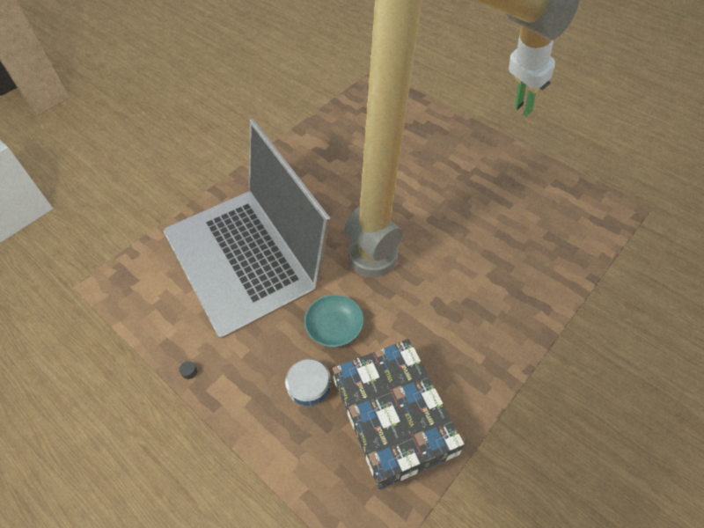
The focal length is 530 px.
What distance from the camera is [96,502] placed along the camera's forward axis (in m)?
1.696

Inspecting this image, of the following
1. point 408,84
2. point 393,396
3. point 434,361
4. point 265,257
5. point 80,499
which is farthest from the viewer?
point 80,499

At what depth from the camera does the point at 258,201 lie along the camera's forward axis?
1267 millimetres

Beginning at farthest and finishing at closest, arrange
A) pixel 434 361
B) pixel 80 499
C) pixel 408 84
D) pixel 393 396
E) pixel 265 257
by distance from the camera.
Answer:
pixel 80 499 → pixel 265 257 → pixel 434 361 → pixel 393 396 → pixel 408 84

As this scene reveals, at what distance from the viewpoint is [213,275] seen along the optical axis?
116.1 centimetres

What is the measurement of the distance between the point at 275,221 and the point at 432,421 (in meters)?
0.570

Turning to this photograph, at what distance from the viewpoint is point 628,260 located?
7.204ft

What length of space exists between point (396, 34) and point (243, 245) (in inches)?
24.61

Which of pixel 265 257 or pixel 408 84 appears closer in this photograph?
pixel 408 84

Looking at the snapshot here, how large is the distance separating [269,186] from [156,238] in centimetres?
30.8

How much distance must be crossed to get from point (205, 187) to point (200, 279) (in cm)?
144.0

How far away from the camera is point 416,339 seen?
1073 mm

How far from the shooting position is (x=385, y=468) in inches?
34.11

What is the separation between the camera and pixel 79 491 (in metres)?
1.718

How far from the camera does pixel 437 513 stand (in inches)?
65.14

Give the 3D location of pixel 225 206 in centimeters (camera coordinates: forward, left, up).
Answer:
(127.8, 30.7, 14.0)

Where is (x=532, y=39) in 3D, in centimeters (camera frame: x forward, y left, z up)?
(98.5, -33.9, 42.1)

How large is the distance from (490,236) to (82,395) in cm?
156.6

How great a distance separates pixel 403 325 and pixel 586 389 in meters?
1.118

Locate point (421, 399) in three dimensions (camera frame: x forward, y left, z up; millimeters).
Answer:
(933, -124, -239)

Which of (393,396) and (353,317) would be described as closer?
(393,396)

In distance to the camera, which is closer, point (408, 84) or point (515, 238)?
point (408, 84)

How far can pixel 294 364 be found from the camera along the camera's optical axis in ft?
3.313
